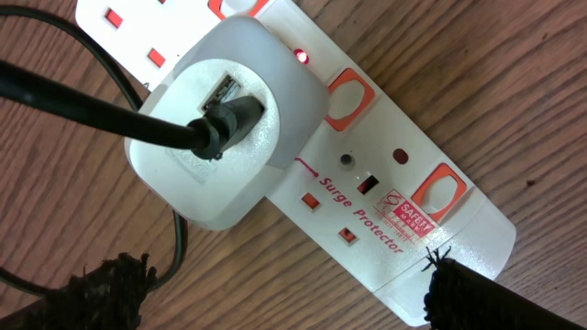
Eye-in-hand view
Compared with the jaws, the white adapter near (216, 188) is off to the left.
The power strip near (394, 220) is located 5 cm from the end effector's fingertips.
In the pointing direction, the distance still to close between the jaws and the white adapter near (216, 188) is 1 cm.
